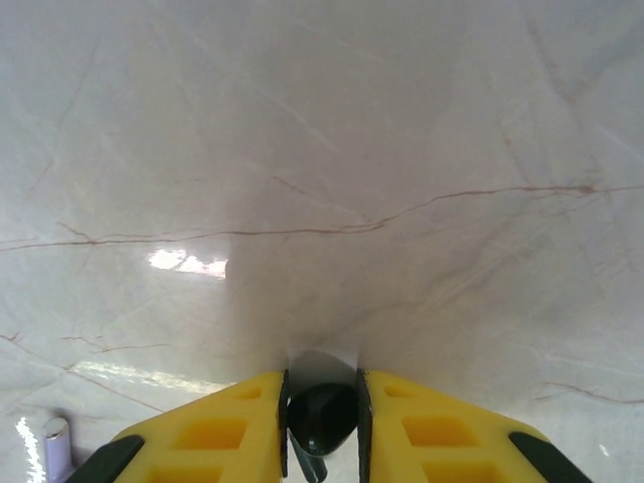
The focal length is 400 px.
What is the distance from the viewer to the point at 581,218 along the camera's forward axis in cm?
7.1

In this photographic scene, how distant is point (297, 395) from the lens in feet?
0.302

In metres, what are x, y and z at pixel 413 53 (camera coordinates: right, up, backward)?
(0.015, 0.030, -0.062)

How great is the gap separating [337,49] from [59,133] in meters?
0.054

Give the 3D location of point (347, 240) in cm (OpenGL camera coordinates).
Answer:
(0.6, 0.0, -7.7)

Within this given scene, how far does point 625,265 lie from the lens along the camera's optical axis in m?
0.074

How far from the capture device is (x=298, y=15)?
0.062m

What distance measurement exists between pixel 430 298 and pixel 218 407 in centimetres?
4.6

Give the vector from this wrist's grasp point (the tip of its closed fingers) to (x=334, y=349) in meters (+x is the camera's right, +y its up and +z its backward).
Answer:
(0.002, 0.011, 0.004)

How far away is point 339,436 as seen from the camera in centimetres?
8.9

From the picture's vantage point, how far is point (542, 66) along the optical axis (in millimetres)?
61

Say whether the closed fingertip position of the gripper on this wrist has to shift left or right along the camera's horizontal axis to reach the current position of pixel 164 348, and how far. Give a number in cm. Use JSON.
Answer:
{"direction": "left", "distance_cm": 3.8}

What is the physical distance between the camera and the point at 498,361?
0.281 feet

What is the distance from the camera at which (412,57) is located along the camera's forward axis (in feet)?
0.206

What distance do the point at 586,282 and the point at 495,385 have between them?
0.099 feet

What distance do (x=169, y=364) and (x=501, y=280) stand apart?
7.7 cm

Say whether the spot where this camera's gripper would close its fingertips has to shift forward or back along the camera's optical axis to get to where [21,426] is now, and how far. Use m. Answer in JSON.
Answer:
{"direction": "forward", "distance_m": 0.018}

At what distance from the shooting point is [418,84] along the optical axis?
6.4 centimetres

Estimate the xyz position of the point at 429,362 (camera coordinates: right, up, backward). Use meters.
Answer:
(0.025, -0.027, -0.088)

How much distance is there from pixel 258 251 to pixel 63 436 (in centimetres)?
8.0

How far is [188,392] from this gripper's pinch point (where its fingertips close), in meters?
0.034
